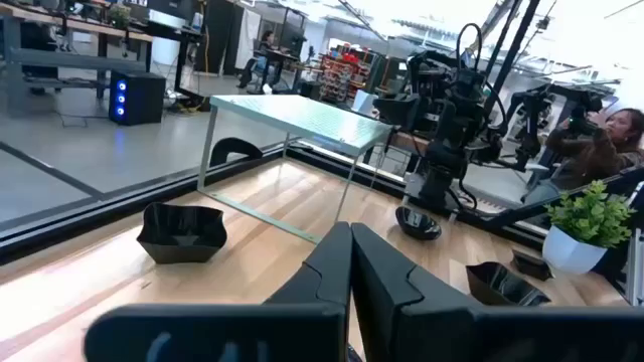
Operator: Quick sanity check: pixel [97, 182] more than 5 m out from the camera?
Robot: No.
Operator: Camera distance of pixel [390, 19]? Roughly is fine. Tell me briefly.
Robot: The depth is 4.1 m.
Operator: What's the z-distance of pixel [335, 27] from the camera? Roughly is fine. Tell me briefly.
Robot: Its depth is about 4.2 m.
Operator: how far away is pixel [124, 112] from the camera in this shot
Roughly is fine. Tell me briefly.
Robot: 3.2 m from the camera.
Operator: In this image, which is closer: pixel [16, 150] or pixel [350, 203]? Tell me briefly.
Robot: Should be pixel [350, 203].
